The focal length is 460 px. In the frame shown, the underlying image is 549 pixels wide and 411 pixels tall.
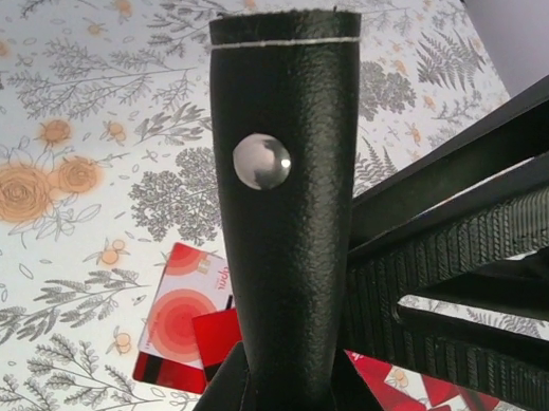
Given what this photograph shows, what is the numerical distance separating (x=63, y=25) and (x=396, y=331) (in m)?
0.398

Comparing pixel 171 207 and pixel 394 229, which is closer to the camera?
pixel 394 229

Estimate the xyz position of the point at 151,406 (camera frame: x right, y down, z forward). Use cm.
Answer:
(-8.4, 13.8, 31.6)

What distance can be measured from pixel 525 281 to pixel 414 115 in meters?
0.460

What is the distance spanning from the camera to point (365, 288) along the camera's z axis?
9.7cm

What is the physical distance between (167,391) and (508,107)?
297 millimetres

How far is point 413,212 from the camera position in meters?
0.100

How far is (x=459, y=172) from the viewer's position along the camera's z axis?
98mm

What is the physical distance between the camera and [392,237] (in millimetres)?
94

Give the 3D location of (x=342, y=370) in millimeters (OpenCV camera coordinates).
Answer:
(11, 28, 77)

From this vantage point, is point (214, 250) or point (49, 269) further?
point (214, 250)

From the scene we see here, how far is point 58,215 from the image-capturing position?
0.333 meters

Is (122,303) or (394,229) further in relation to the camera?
(122,303)

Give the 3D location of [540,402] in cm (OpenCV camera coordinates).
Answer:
(5.2, 3.9, 8.9)

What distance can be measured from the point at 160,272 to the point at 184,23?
0.806ft

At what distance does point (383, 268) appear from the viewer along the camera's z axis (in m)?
0.094

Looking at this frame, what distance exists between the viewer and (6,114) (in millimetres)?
342

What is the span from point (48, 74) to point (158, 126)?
9.4 cm

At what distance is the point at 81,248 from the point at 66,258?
0.012 m

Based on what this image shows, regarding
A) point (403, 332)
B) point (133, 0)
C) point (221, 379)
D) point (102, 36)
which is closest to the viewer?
point (221, 379)

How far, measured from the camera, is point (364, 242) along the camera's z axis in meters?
0.100

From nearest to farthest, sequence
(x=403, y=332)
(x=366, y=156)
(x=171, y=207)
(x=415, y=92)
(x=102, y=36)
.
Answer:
(x=403, y=332) → (x=171, y=207) → (x=102, y=36) → (x=366, y=156) → (x=415, y=92)

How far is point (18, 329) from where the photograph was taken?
298mm
